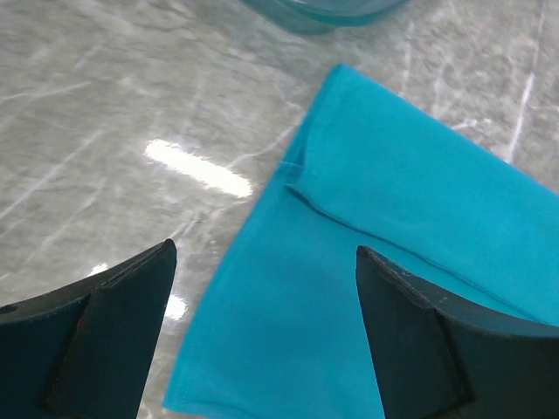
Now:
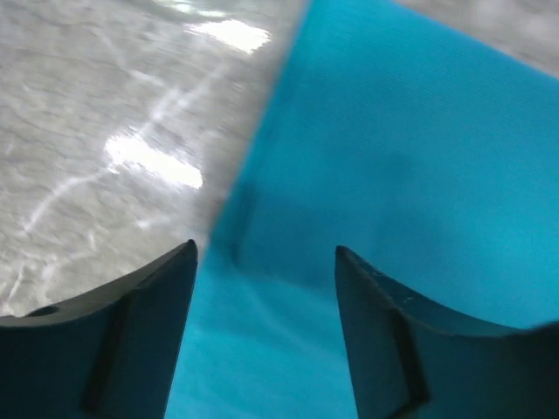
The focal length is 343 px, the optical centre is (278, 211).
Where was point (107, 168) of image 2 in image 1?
[266, 149]
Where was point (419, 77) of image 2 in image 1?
[415, 110]
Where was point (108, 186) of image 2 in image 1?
[265, 159]
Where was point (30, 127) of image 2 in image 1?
[229, 126]
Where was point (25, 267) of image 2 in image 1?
[201, 211]
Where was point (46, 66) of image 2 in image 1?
[245, 98]
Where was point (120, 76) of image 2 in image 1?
[281, 104]
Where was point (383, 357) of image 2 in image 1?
on the gripper
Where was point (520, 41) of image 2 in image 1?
[452, 99]
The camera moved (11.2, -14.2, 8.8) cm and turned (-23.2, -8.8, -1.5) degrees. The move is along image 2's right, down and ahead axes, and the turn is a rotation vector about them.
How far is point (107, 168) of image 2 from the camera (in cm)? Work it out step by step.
Same point in image 1: (266, 149)
Lens distortion: small
Without the rotation = (266, 149) rotated by (23.2, 8.8, 1.5) degrees = (326, -17)
Disparity in x = 326 − 107 = 219 px
Pixels from centre = 326 − 278 = 48 px
Depth = (focal length × move right − pixels from centre × move ahead) / disparity = (343 × 11.2 − 48 × 8.8) / 219 = (3841.6 − 422.4) / 219 = 3419.2 / 219 = 15.6 cm
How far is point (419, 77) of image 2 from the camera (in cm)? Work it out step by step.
Same point in image 1: (415, 110)
Lens distortion: small
Without the rotation = (415, 110) rotated by (23.2, 8.8, 1.5) degrees = (534, -87)
Disparity in y = -87 − 77 = -164 px
Pixels from centre = -87 − 211 = -298 px
Depth = (focal length × move down − pixels from centre × move ahead) / disparity = (343 × (-14.2) − (-298) × 8.8) / (-164) = (-4870.6 − (-2622.4)) / (-164) = -2248.2 / (-164) = 13.7 cm
